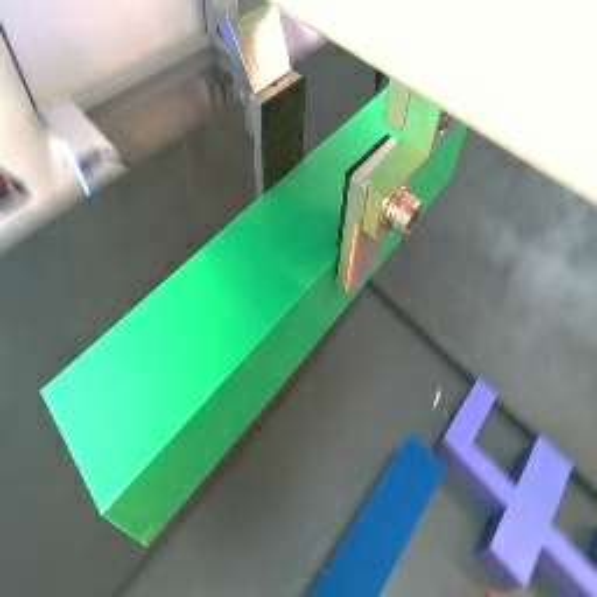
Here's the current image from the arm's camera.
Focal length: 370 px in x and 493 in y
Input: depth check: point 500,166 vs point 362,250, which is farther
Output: point 500,166
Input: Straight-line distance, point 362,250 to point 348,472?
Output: 23.6 centimeters
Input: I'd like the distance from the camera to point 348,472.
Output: 33.9 centimeters
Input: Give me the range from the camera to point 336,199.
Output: 16.9 centimeters
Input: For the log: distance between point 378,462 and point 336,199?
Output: 23.9 centimeters
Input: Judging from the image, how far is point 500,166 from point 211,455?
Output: 37.3 centimeters
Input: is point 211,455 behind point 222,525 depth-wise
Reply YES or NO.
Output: NO
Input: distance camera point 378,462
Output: 34.5 centimeters
